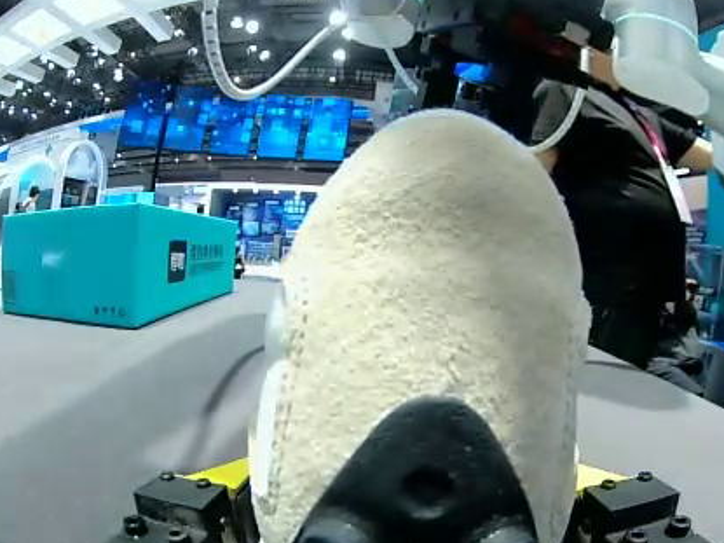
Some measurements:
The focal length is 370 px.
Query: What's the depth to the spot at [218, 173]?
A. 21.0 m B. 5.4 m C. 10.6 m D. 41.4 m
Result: B
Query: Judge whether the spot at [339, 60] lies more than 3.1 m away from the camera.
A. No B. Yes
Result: B
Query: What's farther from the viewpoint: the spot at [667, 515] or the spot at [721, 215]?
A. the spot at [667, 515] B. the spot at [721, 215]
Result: B
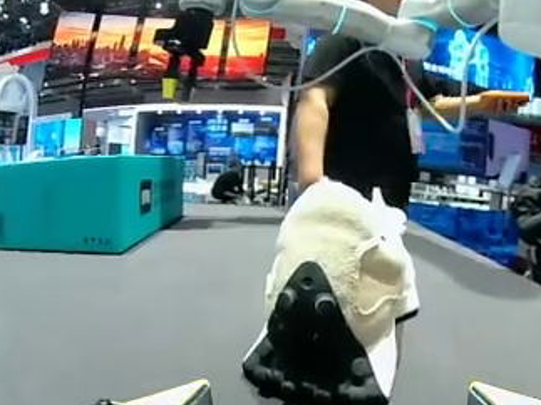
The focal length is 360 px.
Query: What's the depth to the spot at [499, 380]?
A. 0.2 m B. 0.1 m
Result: A
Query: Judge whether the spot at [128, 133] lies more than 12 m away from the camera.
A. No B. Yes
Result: A
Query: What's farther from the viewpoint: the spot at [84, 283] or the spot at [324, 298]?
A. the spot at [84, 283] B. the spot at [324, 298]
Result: A
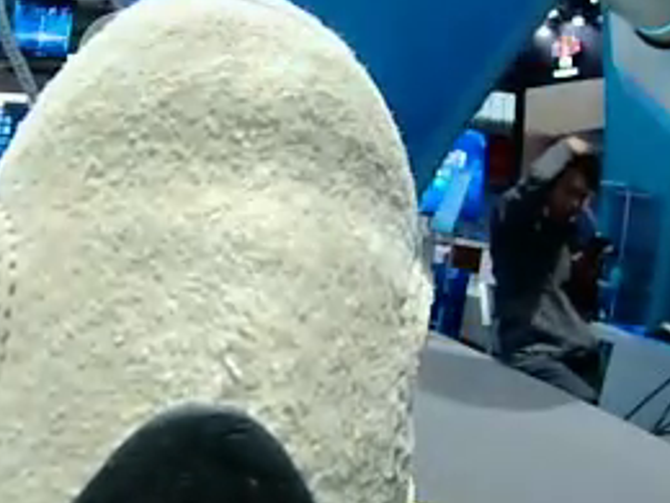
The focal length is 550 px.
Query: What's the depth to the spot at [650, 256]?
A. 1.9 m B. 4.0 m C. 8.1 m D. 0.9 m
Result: A
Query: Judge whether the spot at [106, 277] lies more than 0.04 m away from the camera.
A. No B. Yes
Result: B
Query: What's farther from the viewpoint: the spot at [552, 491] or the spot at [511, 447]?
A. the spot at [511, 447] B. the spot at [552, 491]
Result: A
